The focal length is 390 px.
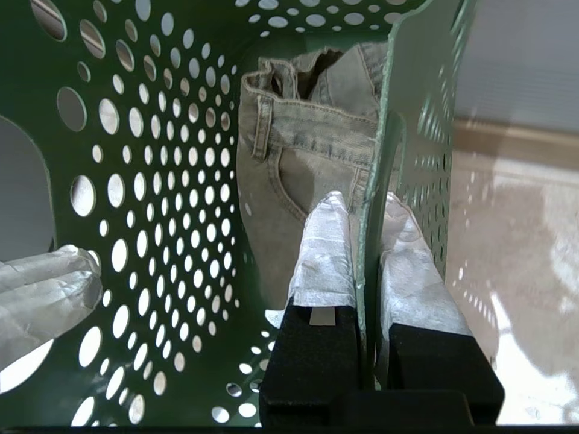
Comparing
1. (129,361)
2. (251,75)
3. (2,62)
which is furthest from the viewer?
(251,75)

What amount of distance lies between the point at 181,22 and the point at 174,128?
0.219 ft

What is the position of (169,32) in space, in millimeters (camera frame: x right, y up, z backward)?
(-71, 111, -242)

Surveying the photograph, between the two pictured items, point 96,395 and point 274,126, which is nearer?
point 96,395

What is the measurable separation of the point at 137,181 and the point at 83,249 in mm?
54

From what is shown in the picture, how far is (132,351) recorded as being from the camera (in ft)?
0.73

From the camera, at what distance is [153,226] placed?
0.786 ft

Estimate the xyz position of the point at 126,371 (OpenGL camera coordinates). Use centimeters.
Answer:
(-8.7, -8.3, -21.7)

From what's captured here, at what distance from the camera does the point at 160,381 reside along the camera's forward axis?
241 mm

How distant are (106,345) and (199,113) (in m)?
0.16

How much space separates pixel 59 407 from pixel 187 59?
8.03 inches

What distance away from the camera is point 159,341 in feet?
0.80

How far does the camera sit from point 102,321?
0.662 ft

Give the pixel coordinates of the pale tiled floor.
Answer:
[570, 241]

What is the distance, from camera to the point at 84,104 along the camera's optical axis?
18.9cm

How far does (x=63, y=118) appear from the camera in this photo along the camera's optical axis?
18.0 centimetres

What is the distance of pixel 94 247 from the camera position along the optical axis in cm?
19.9

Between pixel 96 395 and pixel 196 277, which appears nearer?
pixel 96 395

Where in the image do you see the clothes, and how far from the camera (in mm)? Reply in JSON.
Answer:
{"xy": [304, 156], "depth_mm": 319}
